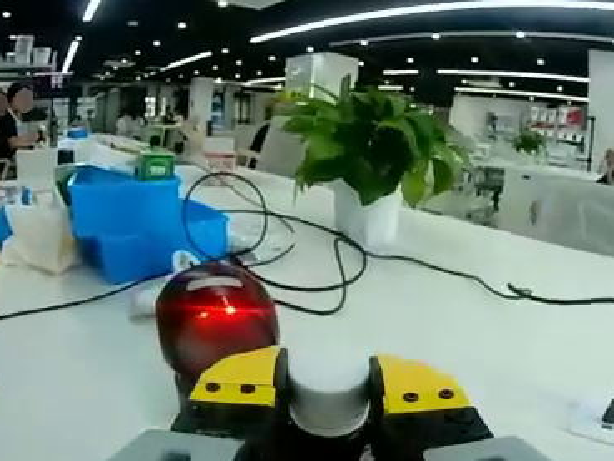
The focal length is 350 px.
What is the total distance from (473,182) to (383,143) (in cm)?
362.6

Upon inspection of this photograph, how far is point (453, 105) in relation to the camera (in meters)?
4.211

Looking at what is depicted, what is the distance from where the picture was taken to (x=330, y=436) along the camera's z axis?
0.095 m

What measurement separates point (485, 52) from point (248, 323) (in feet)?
16.918

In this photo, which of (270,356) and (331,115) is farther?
(331,115)

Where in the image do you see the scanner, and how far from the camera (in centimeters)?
(217, 320), 21.7 centimeters

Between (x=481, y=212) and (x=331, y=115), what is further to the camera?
(x=481, y=212)

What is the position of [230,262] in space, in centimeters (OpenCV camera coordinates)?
(-12.6, 5.4, 57.3)

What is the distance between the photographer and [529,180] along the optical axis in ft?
7.815

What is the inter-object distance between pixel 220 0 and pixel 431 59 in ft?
9.896

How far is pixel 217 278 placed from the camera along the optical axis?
23.1 cm

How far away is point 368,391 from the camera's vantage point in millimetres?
96

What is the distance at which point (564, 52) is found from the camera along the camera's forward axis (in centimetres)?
351.1

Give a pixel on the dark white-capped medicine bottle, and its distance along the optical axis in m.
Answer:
[330,448], 0.097 m

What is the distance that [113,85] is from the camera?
501.6cm

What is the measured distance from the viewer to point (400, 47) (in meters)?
4.342

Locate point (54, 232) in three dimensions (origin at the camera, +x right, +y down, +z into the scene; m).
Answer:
(-0.396, 0.017, 0.447)

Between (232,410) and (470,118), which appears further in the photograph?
(470,118)

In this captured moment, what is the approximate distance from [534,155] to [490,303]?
332.6 centimetres
